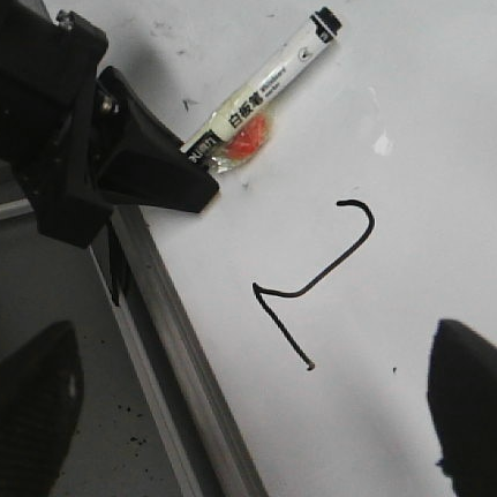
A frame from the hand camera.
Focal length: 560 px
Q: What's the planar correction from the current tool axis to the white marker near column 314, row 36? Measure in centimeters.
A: right: 2.5 centimeters, then up: 5.3 centimeters
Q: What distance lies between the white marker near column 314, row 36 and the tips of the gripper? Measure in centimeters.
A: 18.5 centimeters
